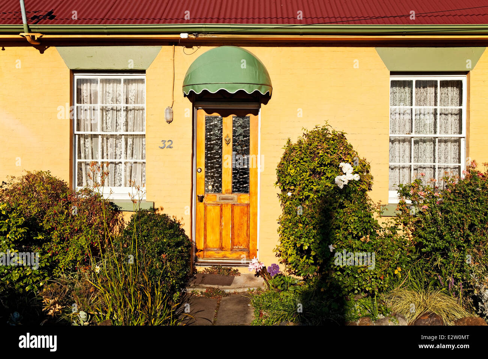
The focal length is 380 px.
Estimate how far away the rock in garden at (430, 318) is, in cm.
448.8
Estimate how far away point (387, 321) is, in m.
4.50
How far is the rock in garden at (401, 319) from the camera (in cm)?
454.3
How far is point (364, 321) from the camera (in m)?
4.51
